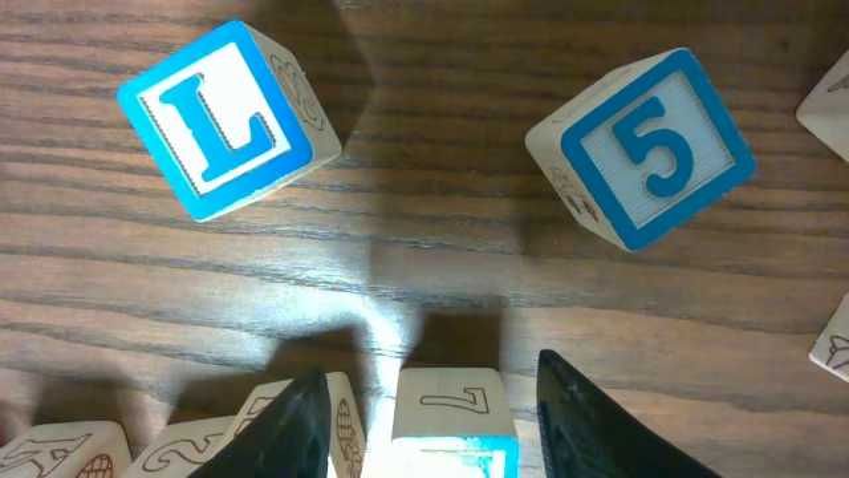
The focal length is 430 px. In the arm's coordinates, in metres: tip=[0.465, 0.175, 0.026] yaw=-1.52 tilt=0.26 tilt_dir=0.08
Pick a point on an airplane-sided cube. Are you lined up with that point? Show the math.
Airplane-sided cube: at (455, 440)
Going straight down, the gripper lands at: (420, 337)
Gap right in the picture ≈ 0.008 m
Gap up in the picture ≈ -0.012 m
Picture right, in the arm's axes = (cos(yaw), sin(yaw)) = (cos(-1.52), sin(-1.52)) = (0.051, -0.999)
Picture up, in the arm's axes = (-sin(yaw), cos(yaw)) = (0.999, 0.051)
Move = gap right × picture right + gap up × picture up = 0.008 × (0.051, -0.999) + (-0.012) × (0.999, 0.051) = (-0.012, -0.009) m
New position = tip + move = (0.465, 0.175) + (-0.012, -0.009) = (0.453, 0.166) m
Length of the move = √((-0.012)² + (-0.009)²) = 0.015 m
Lined up (within 0.02 m)? 0.015 < 0.02, so yes
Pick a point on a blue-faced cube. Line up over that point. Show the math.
Blue-faced cube: at (222, 108)
Going straight down, the gripper lands at: (420, 337)
Gap right in the picture ≈ -0.038 m
Gap up in the picture ≈ 0.061 m
Picture right, in the arm's axes = (cos(yaw), sin(yaw)) = (cos(-1.52), sin(-1.52)) = (0.051, -0.999)
Picture up, in the arm's axes = (-sin(yaw), cos(yaw)) = (0.999, 0.051)
Move = gap right × picture right + gap up × picture up = -0.038 × (0.051, -0.999) + 0.061 × (0.999, 0.051) = (0.059, 0.041) m
New position = tip + move = (0.465, 0.175) + (0.059, 0.041) = (0.524, 0.216) m
Length of the move = √(0.059² + 0.041²) = 0.072 m
Lined up before moving (within 0.02 m)? 0.072 ≥ 0.02, so no
